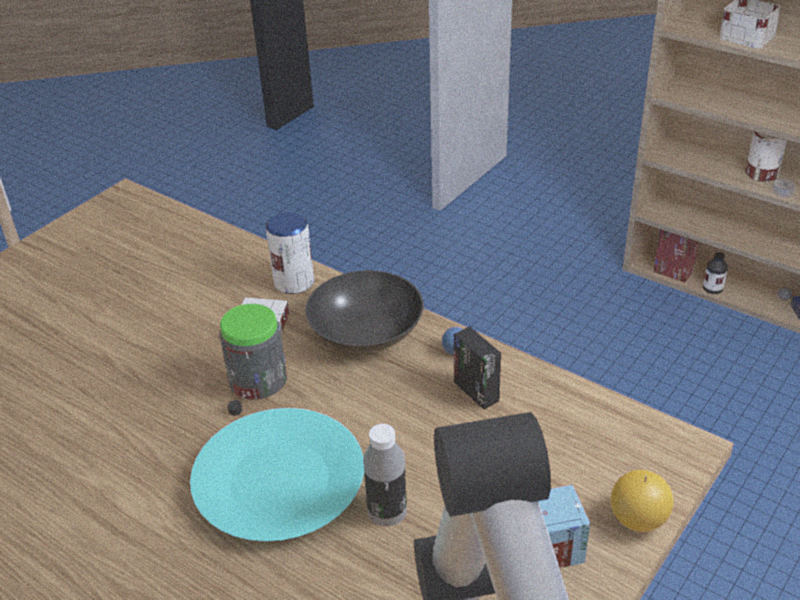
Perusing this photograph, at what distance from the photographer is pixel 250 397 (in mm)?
1441

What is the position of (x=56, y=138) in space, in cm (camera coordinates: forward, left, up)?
(387.6, 132.6, 62.4)

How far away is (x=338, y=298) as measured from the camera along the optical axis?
5.213 ft

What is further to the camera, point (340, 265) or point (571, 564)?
point (340, 265)

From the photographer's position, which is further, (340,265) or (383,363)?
(340,265)

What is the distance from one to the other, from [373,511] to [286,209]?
89.89 inches

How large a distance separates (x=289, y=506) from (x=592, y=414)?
440 mm

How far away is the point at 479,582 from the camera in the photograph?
0.992m

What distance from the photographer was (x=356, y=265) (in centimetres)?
317.6

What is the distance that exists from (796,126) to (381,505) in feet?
6.012

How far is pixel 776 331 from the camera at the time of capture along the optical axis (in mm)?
2863

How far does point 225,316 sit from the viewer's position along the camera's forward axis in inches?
55.63

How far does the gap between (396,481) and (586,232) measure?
2.186 m

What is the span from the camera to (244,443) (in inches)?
54.04

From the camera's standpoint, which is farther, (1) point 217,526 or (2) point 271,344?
(2) point 271,344

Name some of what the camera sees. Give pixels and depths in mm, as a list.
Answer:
- plate [277, 474]: 1334 mm
- bowl [364, 310]: 1592 mm

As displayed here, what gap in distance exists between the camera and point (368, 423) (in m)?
1.407

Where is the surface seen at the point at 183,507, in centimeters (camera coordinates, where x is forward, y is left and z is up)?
(130.2, 28.1, -26.9)
